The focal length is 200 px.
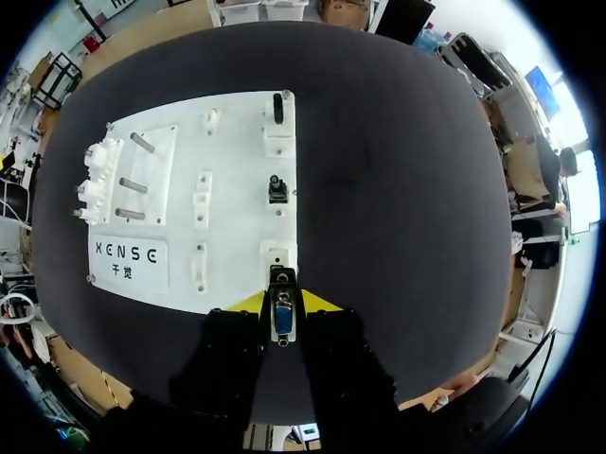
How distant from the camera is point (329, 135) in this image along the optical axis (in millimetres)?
212

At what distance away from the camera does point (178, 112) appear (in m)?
0.198

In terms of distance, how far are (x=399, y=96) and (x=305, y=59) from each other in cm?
15.0

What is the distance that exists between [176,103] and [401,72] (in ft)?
1.174

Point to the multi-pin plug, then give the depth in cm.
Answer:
[282,321], 9.5 cm

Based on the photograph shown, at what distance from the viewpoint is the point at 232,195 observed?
0.192 meters

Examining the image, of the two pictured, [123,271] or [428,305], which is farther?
[428,305]

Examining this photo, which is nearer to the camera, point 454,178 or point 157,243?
point 157,243

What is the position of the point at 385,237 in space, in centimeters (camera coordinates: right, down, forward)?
(10.4, 1.9, 20.5)

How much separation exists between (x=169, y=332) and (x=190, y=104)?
28.3 cm

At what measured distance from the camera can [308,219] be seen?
20.2 cm

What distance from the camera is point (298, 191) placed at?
204 millimetres

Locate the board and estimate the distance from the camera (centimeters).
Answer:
[238, 218], 19.0 centimeters

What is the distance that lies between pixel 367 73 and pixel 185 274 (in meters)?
0.363

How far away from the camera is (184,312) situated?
18.3 cm

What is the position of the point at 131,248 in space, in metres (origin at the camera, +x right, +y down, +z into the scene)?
(-0.187, 0.032, 0.177)

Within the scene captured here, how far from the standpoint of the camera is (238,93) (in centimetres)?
20.4

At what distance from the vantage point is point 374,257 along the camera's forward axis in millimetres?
202

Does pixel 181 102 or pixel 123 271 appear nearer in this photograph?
pixel 123 271
